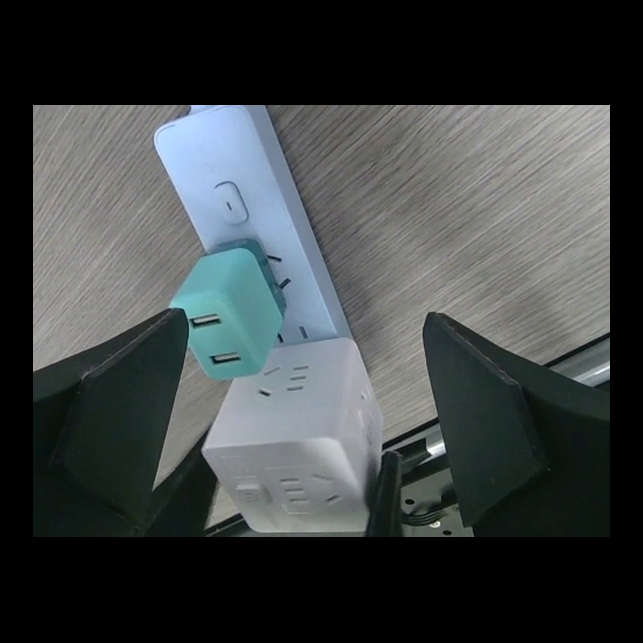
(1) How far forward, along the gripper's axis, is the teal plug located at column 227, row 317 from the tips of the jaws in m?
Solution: 0.007 m
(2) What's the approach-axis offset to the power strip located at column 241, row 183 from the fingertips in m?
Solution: 0.061 m
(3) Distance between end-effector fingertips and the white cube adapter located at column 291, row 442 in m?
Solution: 0.053 m
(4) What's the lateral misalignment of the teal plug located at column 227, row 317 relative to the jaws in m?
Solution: 0.027 m to the left
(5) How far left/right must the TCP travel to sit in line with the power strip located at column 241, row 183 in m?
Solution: 0.026 m to the left
